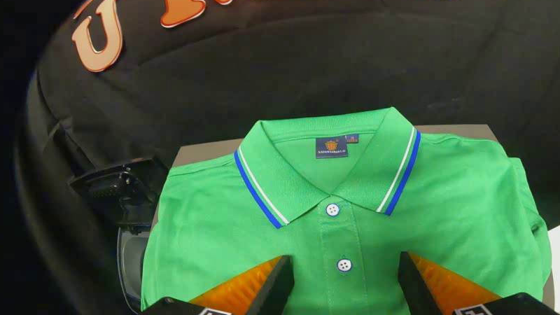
How much distance separates the camera from pixel (304, 181)? Give it in millimeters.
Roughly 175 mm.

How much distance separates the camera from pixel (361, 240)? Give it in millimeters.
Roughly 134 mm.

How much distance separates the camera from pixel (275, 247)? Give it in millimeters.
Roughly 150 mm.

How much distance separates the camera from pixel (459, 242)? Give it in millimeters.
Roughly 107 mm.

How much distance separates the camera from pixel (194, 285)? Give it in millimeters.
Roughly 142 mm.

